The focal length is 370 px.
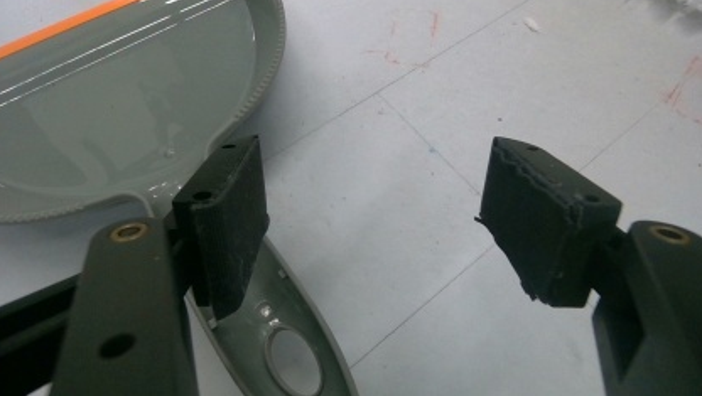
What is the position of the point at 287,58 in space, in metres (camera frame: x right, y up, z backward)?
(-0.034, 0.076, -0.197)

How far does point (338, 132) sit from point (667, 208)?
15.1 cm

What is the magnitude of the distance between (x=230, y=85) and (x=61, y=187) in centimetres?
9.0

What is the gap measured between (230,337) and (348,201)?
0.075m

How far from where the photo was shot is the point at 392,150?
6.82 inches

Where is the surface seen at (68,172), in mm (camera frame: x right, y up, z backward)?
(-130, 12, -168)

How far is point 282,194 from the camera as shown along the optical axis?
6.46 inches

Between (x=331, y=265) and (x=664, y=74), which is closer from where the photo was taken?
(x=331, y=265)

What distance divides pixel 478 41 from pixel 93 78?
0.207 metres

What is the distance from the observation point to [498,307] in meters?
0.143

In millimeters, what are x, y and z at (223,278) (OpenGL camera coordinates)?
(-28, -18, -81)

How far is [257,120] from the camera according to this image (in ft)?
0.593

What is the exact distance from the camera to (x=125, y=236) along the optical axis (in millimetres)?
75

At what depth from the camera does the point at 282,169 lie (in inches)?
6.66

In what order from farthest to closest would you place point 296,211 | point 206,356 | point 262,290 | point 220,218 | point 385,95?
point 385,95 → point 296,211 → point 206,356 → point 262,290 → point 220,218

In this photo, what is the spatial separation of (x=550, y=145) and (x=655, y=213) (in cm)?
5.2

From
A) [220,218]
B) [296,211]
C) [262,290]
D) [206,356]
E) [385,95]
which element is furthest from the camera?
[385,95]

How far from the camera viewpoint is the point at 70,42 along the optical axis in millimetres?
198

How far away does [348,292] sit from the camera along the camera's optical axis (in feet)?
0.479

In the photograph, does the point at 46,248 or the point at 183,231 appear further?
the point at 46,248

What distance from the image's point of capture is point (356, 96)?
187mm

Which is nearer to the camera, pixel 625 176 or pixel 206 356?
pixel 206 356

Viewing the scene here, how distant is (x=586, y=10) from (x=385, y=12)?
4.63 inches
